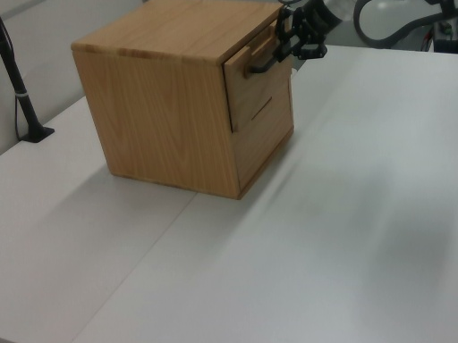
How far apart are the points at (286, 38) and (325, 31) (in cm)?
9.5
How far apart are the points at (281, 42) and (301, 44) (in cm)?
4.6
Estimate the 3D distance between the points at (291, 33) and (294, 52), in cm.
4.4
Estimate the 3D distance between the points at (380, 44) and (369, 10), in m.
0.061
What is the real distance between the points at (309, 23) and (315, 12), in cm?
2.5
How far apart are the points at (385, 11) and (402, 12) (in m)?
0.028
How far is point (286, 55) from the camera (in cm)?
116.7
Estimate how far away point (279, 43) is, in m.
1.159
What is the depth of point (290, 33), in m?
1.124
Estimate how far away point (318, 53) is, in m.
1.135
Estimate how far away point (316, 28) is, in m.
1.075
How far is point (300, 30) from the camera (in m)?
1.119
